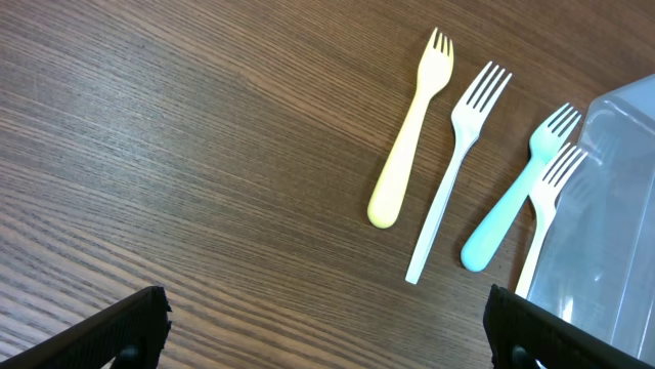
If the white plastic fork @ <560, 168> tows the yellow plastic fork @ <435, 67> behind it, which way is the pair heading in the image, right or left? Answer: right
To move the view from the white plastic fork @ <560, 168> over to the yellow plastic fork @ <435, 67>, should the camera pan left or right? Answer: left
